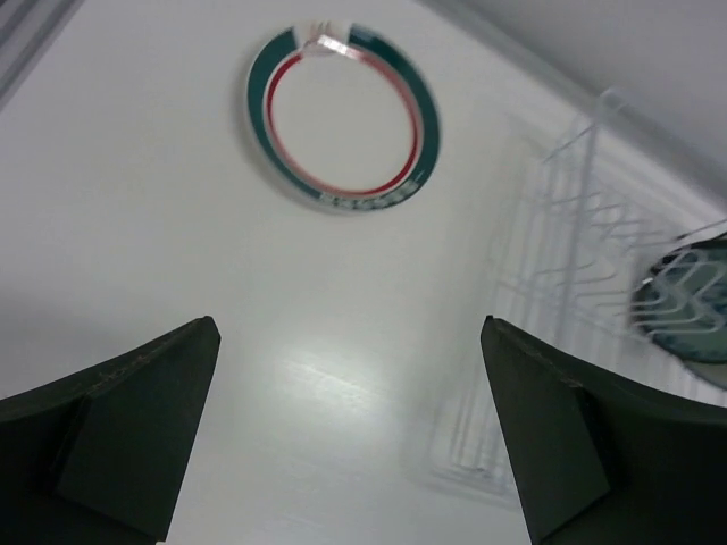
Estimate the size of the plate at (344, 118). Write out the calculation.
True span ≈ 19.9 cm
Edges: (269, 42), (417, 190)
Span in pixels = √((417 − 269)² + (190 − 42)²) = 209 px
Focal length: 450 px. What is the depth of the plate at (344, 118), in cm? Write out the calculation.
Distance from the camera = focal length × true span / span in pixels = 450 × 19.9 / 209 = 42.8 cm
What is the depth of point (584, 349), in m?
0.503
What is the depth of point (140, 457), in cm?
9.8
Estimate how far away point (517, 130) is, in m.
0.527
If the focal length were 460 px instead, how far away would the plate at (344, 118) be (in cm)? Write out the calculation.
Distance from the camera = focal length × true span / span in pixels = 460 × 19.9 / 209 = 43.8 cm
